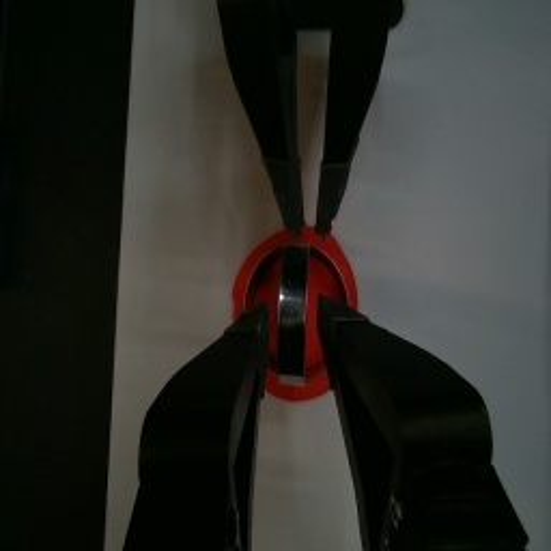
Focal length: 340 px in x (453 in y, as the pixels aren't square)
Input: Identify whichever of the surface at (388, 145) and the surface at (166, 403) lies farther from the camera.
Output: the surface at (388, 145)
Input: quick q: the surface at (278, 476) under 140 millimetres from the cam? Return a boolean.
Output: false
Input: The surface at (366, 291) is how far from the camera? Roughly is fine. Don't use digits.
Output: two hundred fourteen millimetres
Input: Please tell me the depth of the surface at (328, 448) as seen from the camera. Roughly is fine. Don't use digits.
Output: two hundred fourteen millimetres
